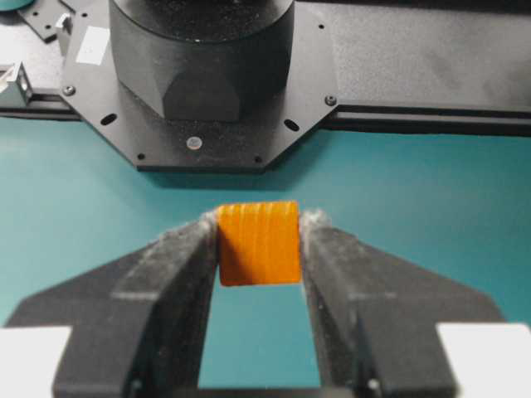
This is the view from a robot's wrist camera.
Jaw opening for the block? 2.1 cm.
